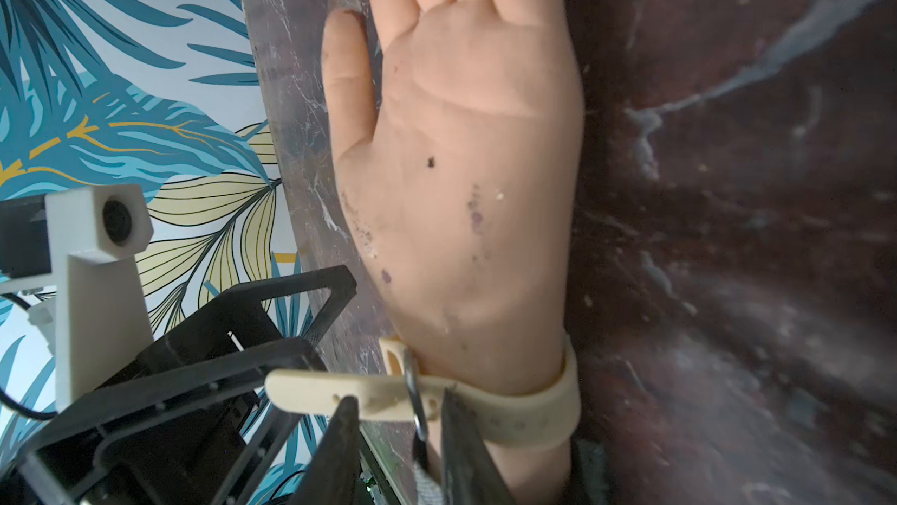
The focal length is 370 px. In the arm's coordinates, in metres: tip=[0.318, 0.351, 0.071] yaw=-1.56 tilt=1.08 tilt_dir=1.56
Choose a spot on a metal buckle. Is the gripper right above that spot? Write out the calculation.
Metal buckle: at (411, 392)
Going straight down, the gripper lands at: (405, 412)
Gap right in the picture ≈ 0.000 m
Gap up in the picture ≈ 0.004 m
Picture right, in the arm's axes = (cos(yaw), sin(yaw)) = (cos(-1.56), sin(-1.56)) = (0.011, -1.000)
Picture up, in the arm's axes = (-sin(yaw), cos(yaw)) = (1.000, 0.011)
Move = gap right · picture right + gap up · picture up = 0.000 · (0.011, -1.000) + 0.004 · (1.000, 0.011) = (0.004, 0.000) m
Goal = tip + move = (0.318, 0.351) + (0.004, 0.000) = (0.322, 0.351) m
Distance to move = √(0.004² + 0.000²) = 0.004 m
Lined up (within 0.02 m)? 0.004 < 0.02, so yes
